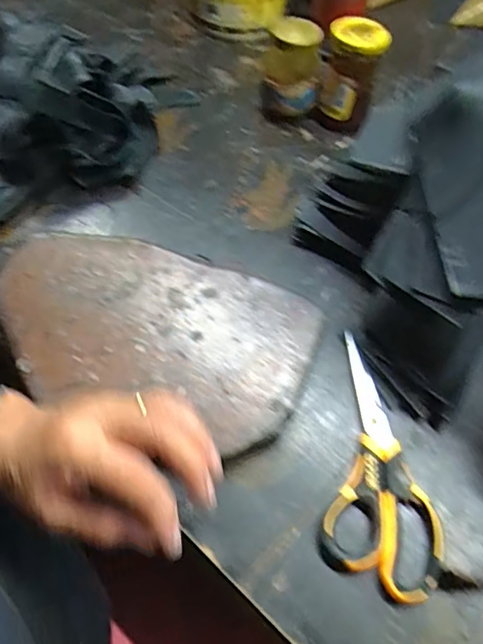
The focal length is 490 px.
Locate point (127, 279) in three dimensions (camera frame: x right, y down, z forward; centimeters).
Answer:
(-9.9, -3.7, 42.9)

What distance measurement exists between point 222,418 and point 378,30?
43.4cm

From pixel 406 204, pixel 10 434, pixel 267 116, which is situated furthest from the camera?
pixel 267 116

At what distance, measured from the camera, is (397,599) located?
30.6 centimetres

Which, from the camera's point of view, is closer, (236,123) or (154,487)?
(154,487)

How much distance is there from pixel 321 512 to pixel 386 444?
7.1cm

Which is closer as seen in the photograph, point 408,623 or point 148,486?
point 148,486

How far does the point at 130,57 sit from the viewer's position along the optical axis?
2.138 ft

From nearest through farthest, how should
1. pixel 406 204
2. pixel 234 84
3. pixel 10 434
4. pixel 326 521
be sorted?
pixel 10 434 < pixel 326 521 < pixel 406 204 < pixel 234 84

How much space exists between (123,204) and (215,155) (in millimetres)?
121

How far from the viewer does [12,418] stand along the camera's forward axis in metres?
0.308

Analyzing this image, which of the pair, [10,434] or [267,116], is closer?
[10,434]

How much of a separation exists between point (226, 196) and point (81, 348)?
232 millimetres

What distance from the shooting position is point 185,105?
61.4 centimetres

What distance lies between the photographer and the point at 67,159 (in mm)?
521

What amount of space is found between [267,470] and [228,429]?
43mm

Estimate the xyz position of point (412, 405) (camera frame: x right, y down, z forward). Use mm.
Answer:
(137, 67, 388)

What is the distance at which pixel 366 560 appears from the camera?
317mm

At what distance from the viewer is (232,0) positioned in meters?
0.620

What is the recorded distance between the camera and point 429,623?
1.006ft

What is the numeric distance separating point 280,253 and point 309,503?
0.240 meters

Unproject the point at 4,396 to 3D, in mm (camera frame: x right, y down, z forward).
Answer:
(-155, 49, 323)

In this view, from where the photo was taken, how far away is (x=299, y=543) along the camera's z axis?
33.3 cm
